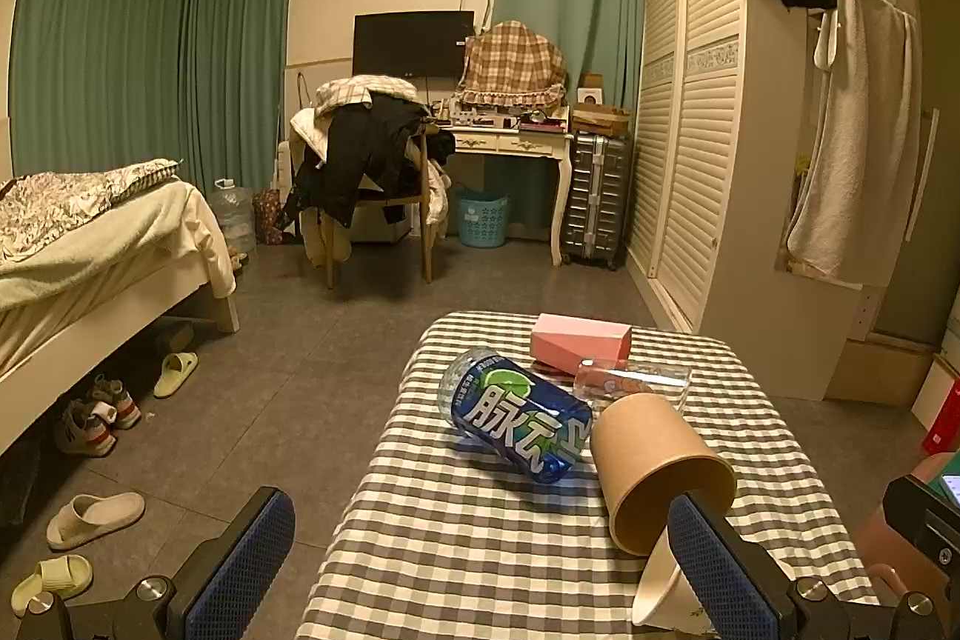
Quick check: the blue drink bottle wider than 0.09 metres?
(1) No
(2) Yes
1
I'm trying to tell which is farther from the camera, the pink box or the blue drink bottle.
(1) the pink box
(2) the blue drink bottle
1
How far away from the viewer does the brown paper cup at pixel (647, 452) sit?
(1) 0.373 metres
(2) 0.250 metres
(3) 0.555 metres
2
